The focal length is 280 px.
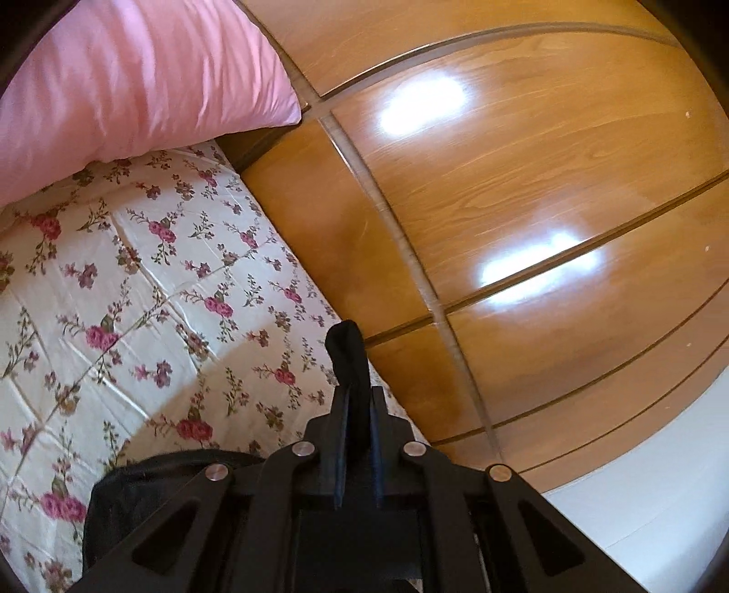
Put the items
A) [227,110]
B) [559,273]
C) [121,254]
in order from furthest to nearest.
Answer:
1. [559,273]
2. [227,110]
3. [121,254]

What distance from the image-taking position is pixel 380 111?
331mm

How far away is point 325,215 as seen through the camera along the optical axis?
0.425 m

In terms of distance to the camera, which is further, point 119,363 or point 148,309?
point 148,309

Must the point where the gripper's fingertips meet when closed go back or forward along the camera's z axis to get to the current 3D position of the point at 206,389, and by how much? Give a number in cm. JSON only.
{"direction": "forward", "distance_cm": 7.3}

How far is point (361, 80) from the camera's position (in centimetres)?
30.7

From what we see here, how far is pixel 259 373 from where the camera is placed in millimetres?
267

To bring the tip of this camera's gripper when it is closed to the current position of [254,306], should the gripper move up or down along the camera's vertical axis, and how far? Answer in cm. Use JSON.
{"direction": "up", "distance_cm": 4.4}

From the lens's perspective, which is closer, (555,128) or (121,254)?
(121,254)

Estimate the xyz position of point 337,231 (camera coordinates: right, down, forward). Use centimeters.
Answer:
(-3.4, -13.4, 43.8)

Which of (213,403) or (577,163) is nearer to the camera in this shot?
(213,403)

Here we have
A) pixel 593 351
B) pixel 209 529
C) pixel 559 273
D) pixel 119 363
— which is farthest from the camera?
pixel 593 351

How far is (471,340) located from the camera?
0.515 meters

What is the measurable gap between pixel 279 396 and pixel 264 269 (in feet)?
0.525

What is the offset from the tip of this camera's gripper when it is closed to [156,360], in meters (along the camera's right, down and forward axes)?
(-0.153, 0.000, 0.041)

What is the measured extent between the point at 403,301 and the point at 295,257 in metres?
0.199

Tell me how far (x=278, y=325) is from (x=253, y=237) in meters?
0.124

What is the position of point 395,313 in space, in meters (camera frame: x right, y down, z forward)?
(0.067, -0.002, 0.504)

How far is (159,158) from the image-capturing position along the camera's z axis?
0.717 feet

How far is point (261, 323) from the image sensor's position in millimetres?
299

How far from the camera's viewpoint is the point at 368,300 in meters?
0.495

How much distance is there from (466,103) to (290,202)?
321mm

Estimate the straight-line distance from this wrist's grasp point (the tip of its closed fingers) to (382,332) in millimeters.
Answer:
400

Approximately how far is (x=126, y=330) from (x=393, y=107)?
16.57 inches

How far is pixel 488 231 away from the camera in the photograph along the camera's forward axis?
40.4cm

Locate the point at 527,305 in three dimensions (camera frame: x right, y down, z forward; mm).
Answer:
(319, -17, 459)

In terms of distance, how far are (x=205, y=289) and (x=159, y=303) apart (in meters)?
0.057
